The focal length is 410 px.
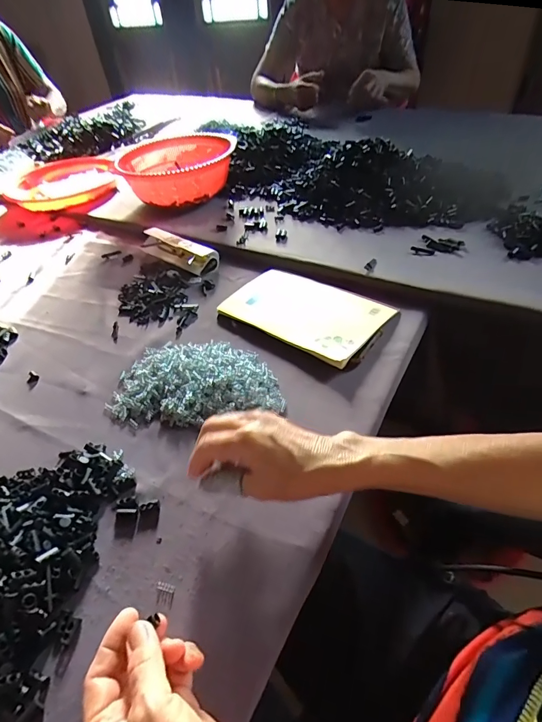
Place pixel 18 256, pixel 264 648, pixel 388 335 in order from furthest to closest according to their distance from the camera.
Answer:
pixel 18 256, pixel 388 335, pixel 264 648

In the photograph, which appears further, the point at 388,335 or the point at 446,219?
the point at 446,219

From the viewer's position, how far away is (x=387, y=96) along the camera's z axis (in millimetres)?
1241

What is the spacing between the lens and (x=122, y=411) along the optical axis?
0.464 metres

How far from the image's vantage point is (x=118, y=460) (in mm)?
411

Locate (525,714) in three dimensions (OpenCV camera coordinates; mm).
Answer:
(154, 213, 246)

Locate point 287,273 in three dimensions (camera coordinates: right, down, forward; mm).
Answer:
(25, -136, 637)

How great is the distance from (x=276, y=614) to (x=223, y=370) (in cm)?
25.1

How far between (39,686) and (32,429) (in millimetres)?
255

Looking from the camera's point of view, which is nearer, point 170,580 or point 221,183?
point 170,580

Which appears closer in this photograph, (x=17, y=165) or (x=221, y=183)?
(x=221, y=183)

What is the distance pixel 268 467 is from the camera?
0.308 meters

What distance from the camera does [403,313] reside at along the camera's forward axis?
54.7 centimetres

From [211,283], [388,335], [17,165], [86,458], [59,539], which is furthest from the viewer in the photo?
[17,165]

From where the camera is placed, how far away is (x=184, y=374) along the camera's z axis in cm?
47.0

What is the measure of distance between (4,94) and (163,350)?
63.18 inches

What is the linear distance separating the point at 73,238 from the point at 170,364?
0.504m

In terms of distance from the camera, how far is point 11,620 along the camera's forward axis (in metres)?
0.297

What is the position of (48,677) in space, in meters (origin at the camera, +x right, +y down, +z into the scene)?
(-0.157, 0.224, 0.289)

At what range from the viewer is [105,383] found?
50.2 centimetres

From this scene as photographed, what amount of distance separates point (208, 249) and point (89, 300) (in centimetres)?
20.6

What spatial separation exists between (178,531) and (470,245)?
57.7cm

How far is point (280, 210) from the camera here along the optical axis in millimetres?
788
